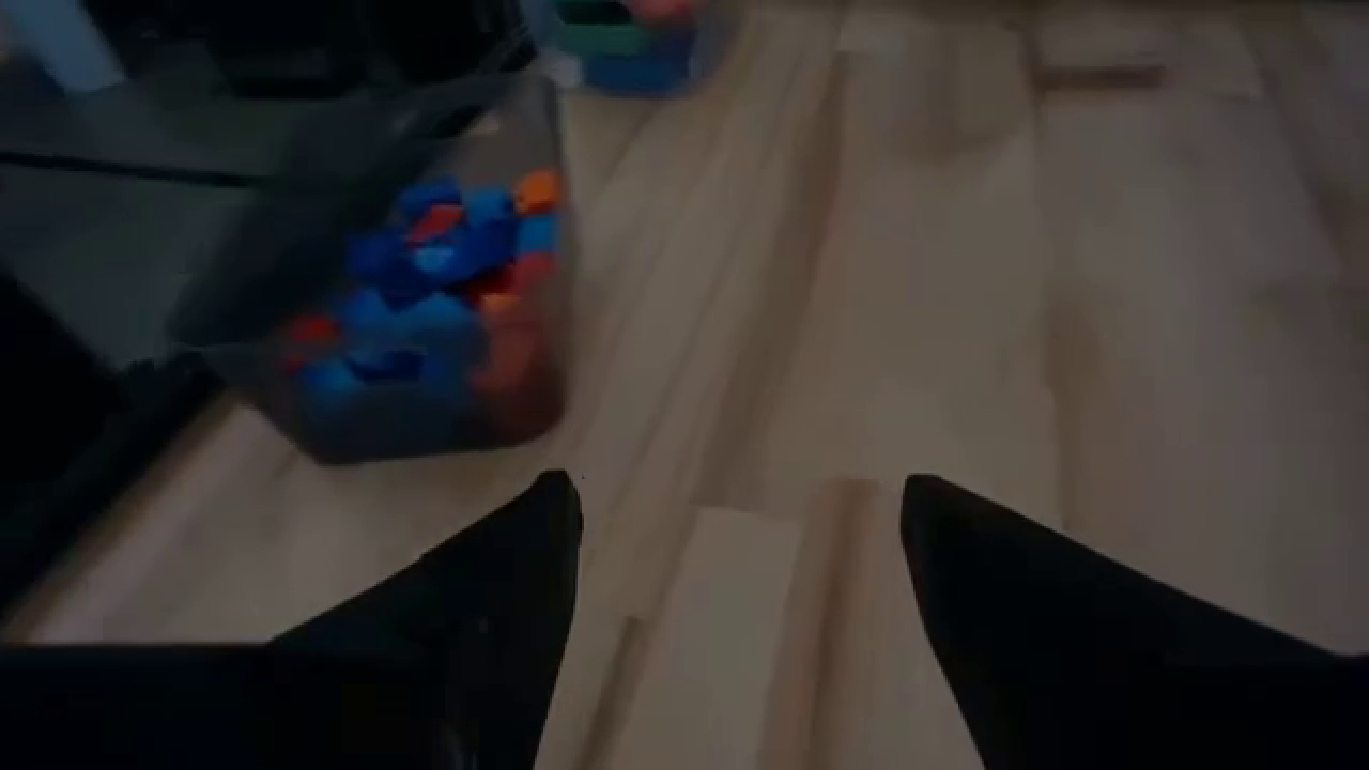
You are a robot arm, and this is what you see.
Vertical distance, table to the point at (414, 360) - 5 cm
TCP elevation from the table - 14 cm
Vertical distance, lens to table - 24 cm
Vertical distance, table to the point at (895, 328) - 0 cm
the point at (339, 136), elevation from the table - 6 cm
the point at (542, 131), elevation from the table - 4 cm
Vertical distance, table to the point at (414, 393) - 4 cm
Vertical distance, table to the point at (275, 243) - 4 cm
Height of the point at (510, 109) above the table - 5 cm
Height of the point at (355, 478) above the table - 0 cm
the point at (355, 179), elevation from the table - 4 cm
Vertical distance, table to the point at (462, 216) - 4 cm
